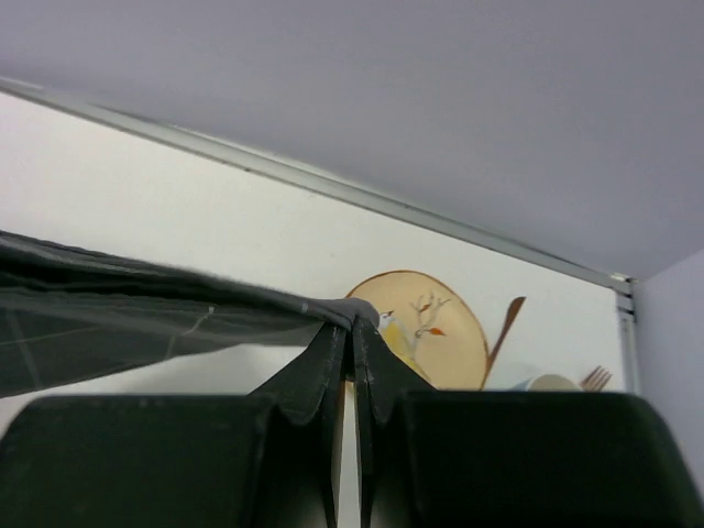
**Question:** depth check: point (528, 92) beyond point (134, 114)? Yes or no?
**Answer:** No.

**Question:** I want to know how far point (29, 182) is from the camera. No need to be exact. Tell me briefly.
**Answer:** Point (29, 182) has a depth from the camera of 55 centimeters.

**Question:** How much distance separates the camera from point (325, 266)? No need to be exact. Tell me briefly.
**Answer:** The z-distance from the camera to point (325, 266) is 58 centimeters.

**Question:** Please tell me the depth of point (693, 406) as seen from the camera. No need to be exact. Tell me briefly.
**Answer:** The image puts point (693, 406) at a depth of 54 centimeters.

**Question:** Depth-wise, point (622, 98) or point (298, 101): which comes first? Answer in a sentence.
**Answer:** Between point (622, 98) and point (298, 101), the one that comes first in depth is point (622, 98).

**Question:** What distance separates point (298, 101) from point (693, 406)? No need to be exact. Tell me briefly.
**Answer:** The 3D distance between point (298, 101) and point (693, 406) comes to 63 centimeters.

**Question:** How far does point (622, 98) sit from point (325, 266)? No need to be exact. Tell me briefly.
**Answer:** The distance separating point (325, 266) and point (622, 98) is roughly 38 centimeters.

